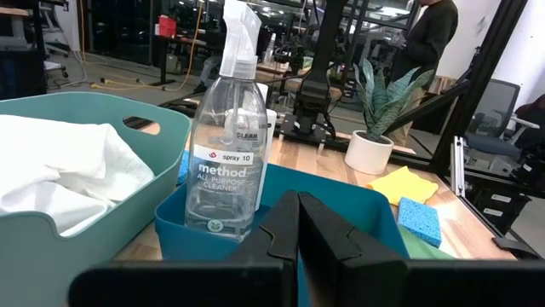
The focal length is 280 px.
What's the depth to pixel column 13, row 205?
8.3 inches.
Along the viewing direction, how far away is pixel column 389, row 168?
27.9 inches.
Work out how far pixel column 180, row 77 is from pixel column 13, row 205.
179.3 inches.
Measure how much further back pixel column 316, row 149 is relative to pixel column 123, row 167.
14.9 inches.
